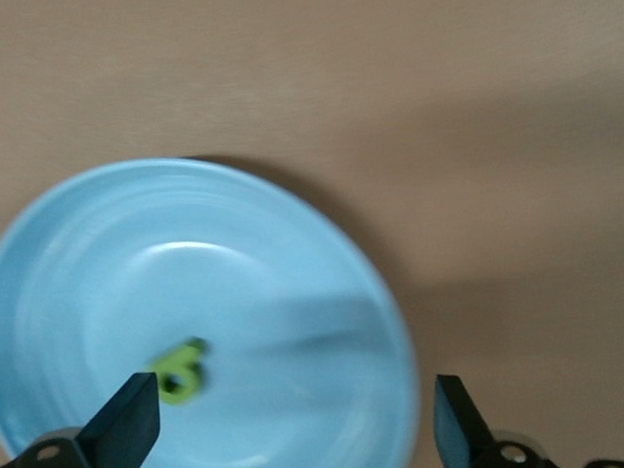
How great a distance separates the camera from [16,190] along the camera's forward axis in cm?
22.7

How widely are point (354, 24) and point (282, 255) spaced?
10.1 centimetres

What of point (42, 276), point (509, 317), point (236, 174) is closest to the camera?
point (236, 174)

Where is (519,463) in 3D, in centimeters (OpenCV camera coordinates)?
(4.5, 5.0, 10.0)

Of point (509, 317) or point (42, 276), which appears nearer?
point (509, 317)

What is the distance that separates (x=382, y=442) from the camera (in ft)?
0.675

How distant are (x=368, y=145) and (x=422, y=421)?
0.426 ft

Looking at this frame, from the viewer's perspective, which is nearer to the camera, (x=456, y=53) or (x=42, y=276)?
(x=456, y=53)

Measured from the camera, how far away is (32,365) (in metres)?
0.234

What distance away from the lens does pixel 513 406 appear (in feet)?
0.690

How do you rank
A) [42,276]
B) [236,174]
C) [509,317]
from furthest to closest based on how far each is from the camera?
[42,276] > [509,317] > [236,174]

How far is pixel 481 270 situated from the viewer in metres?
0.199

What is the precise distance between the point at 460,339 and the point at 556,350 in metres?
0.042

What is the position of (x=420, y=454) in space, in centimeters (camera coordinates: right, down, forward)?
(5.2, 10.5, 22.3)

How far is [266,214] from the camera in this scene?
0.200 meters

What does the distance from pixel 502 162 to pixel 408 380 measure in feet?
0.317

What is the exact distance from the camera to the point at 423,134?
0.626ft

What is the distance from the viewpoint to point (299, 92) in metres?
0.195

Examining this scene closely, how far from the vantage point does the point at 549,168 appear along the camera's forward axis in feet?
0.609

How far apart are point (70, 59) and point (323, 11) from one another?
115 mm

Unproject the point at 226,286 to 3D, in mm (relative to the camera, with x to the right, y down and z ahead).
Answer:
(-39, 24, 215)

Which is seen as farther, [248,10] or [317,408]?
[317,408]

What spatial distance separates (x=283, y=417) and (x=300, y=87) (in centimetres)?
15.2
